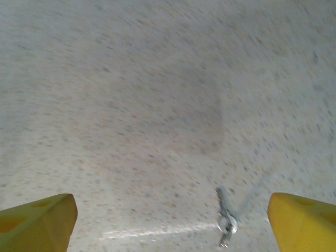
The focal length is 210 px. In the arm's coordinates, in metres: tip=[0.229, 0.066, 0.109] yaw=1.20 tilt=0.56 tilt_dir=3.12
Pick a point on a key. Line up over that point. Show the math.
Key: pixel (226, 223)
Going straight down, the gripper lands at: (193, 171)
Offset right in the image ≈ 0.029 m
Offset up in the image ≈ -0.046 m
Image right, in the arm's axes = (cos(yaw), sin(yaw)) = (cos(1.20), sin(1.20)) = (0.362, 0.932)
Image up, in the arm's axes = (-sin(yaw), cos(yaw)) = (-0.932, 0.362)
Move = offset right · image right + offset up · image up = 0.029 · (0.362, 0.932) + (-0.046) · (-0.932, 0.362) = (0.053, 0.010) m
Target = tip + move = (0.229, 0.066) + (0.053, 0.010) = (0.282, 0.076) m
Distance to move = √(0.053² + 0.010²) = 0.054 m
Lined up before the move (within 0.02 m)? 0.054 ≥ 0.02, so no
